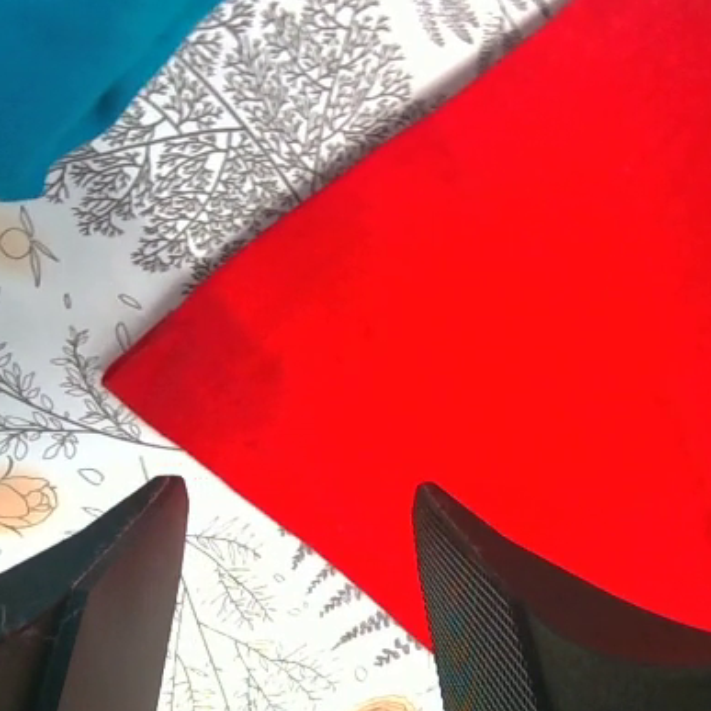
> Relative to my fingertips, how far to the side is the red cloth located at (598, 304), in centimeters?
right 9.2 centimeters
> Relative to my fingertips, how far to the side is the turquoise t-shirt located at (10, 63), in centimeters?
left 3.3 centimeters
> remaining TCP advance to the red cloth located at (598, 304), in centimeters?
8.4 centimeters
